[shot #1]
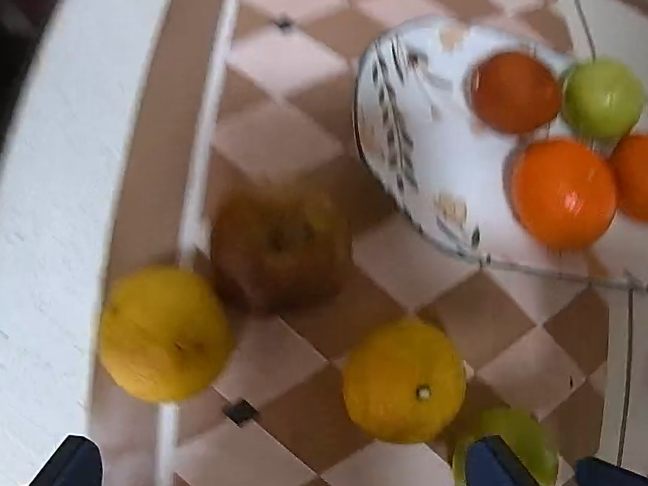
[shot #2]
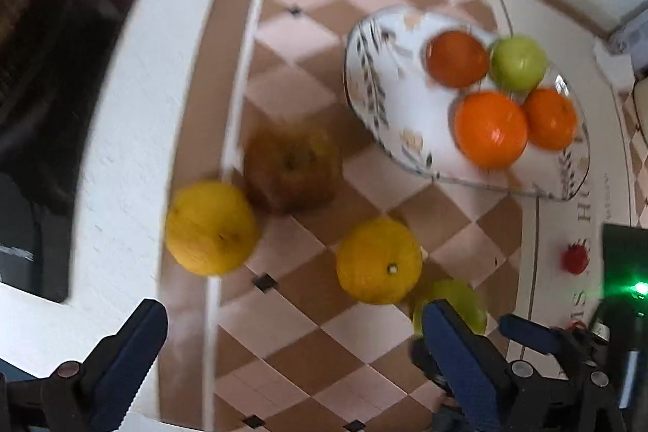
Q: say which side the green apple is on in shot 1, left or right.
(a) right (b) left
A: a
